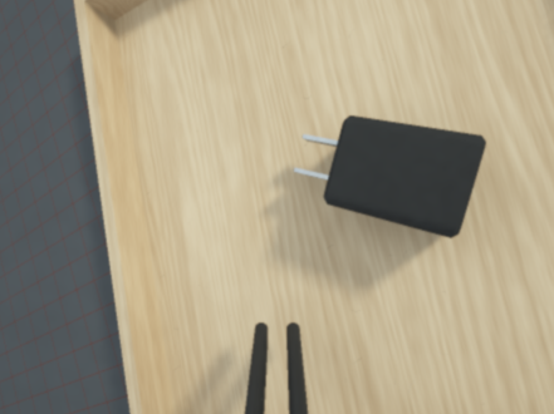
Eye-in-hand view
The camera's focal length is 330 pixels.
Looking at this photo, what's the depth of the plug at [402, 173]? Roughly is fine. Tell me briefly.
About 4 in from the camera.
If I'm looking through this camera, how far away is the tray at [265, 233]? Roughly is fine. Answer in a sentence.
It's about 6 in away.
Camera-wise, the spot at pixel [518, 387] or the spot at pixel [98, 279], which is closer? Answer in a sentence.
It looks like the spot at pixel [518, 387] is nearer.
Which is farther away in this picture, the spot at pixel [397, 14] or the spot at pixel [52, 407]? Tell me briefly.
Looks like the spot at pixel [52, 407].
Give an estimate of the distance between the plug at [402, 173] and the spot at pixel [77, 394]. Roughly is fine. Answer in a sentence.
That's roughly 8 in.
